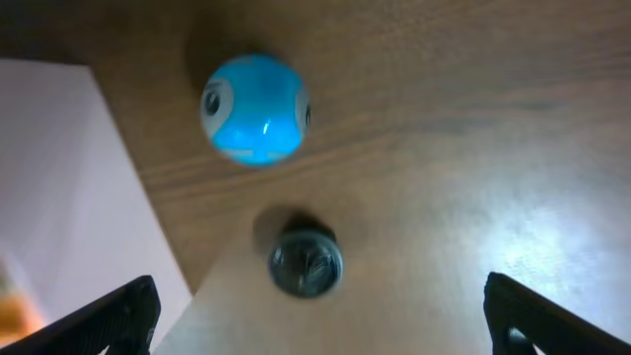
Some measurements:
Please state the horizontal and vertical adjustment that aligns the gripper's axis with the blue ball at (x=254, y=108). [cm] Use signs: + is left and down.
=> (+2.9, -3.6)
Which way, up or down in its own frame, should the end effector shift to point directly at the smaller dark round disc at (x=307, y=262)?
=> down
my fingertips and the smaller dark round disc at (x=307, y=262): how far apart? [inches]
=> 4.7
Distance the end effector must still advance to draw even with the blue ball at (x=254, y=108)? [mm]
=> 84
